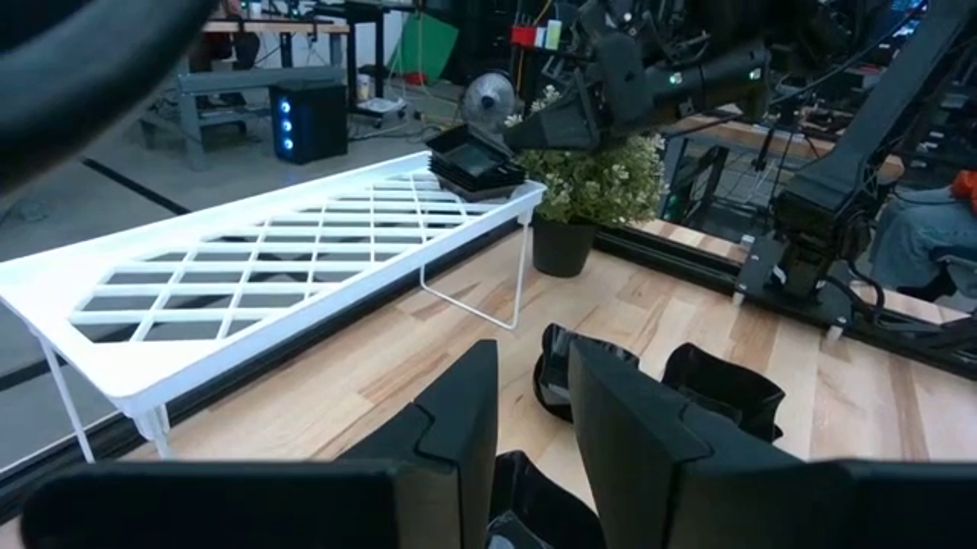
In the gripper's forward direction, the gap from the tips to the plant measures 41.3 centimetres.
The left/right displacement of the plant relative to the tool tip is 10.4 centimetres to the right.
